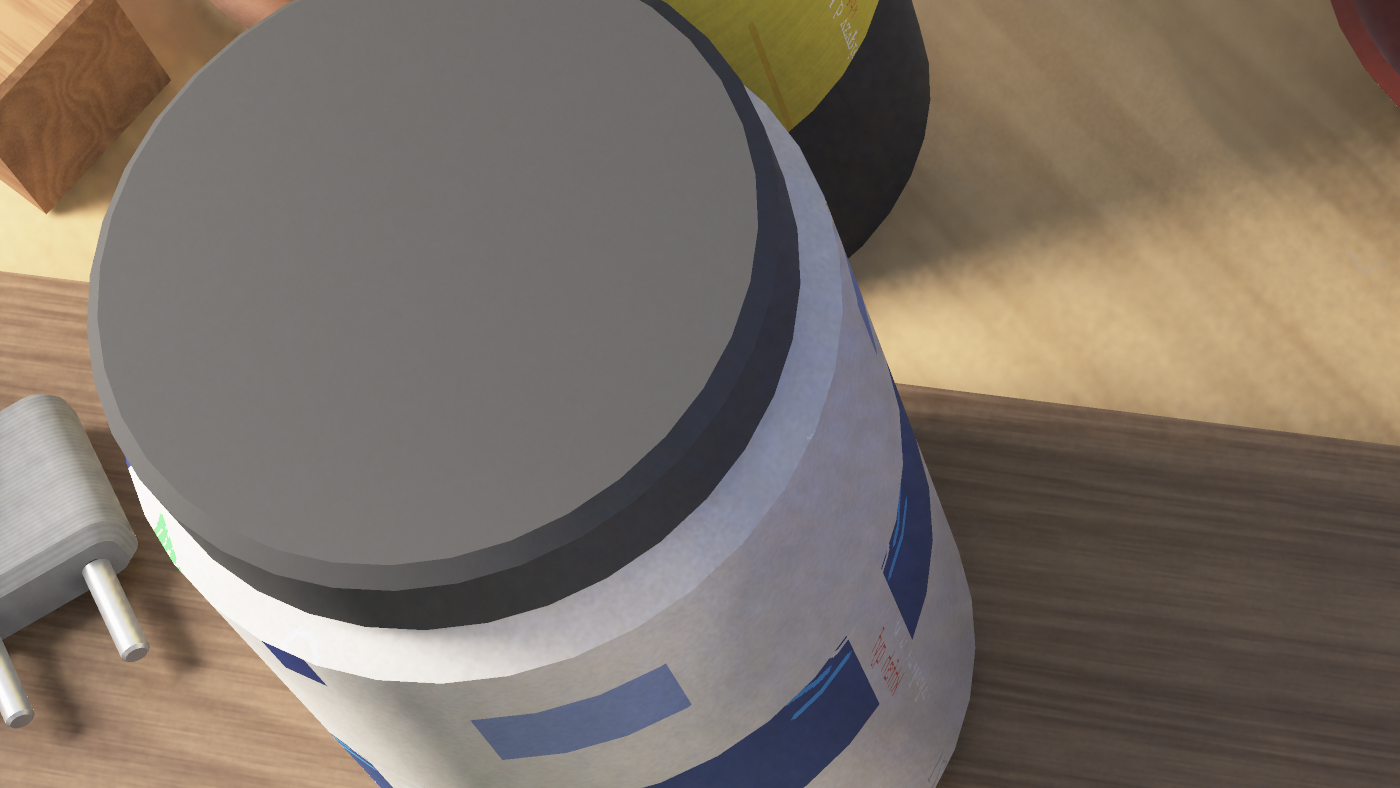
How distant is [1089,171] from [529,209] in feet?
0.511

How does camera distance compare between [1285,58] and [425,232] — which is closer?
[425,232]

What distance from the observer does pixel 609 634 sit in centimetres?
35.2

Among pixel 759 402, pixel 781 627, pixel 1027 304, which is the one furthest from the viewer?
pixel 1027 304

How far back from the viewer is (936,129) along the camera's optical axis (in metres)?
0.498

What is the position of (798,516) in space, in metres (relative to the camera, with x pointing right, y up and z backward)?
(0.011, -0.013, -0.362)

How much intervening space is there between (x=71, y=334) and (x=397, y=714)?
6.54 inches

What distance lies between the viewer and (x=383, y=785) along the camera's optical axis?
0.413 meters

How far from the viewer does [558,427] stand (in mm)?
342

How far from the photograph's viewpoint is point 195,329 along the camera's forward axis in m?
0.356

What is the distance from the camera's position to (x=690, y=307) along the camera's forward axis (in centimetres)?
34.4

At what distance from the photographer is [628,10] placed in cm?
36.2

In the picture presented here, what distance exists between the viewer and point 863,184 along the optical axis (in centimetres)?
48.2

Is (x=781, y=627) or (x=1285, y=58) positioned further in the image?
(x=1285, y=58)

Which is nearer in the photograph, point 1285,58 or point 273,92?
point 273,92

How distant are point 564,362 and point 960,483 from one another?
0.448 ft

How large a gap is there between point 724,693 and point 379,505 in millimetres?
54

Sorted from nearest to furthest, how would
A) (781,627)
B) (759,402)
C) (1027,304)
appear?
(759,402) < (781,627) < (1027,304)

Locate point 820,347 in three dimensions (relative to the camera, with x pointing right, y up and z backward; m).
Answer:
(0.013, 0.005, -0.360)

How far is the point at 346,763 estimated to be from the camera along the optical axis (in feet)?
1.550

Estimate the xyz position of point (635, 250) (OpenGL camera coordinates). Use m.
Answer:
(-0.007, 0.015, -0.349)

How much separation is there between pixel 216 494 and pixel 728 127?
6.6cm

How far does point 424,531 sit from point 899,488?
78 mm
